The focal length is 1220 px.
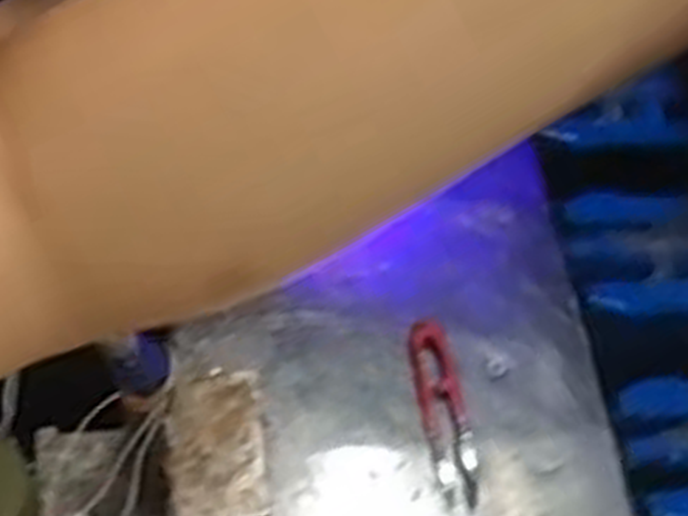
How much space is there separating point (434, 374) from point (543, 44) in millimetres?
396

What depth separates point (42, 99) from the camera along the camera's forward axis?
0.320 metres

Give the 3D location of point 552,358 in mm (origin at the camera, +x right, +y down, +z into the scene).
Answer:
(118, 57, 693)

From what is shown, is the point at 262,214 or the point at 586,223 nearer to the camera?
the point at 262,214

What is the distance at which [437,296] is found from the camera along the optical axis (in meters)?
0.696

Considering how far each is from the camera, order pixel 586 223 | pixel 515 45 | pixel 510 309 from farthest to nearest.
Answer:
pixel 586 223 > pixel 510 309 > pixel 515 45

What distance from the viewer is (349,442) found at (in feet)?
2.122

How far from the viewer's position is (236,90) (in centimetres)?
31.3

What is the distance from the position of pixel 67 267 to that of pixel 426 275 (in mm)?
403

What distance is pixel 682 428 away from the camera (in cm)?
70.2

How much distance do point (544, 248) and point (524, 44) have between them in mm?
445

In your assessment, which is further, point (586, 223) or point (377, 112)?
point (586, 223)

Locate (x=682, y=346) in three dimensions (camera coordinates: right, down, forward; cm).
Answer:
(22.5, 5.9, 81.2)

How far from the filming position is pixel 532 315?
705mm

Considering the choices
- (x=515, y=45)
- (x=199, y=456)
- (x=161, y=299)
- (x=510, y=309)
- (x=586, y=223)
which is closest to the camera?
(x=515, y=45)

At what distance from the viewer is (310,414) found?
2.148 feet

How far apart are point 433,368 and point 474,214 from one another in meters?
0.109

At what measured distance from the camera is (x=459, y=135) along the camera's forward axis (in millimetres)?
310

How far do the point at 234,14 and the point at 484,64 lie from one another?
6.6 cm

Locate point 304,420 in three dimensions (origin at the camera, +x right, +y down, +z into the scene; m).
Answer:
(-0.021, 0.086, 0.652)

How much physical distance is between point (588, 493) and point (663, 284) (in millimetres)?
168

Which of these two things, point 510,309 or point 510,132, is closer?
point 510,132

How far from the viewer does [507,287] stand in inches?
27.98
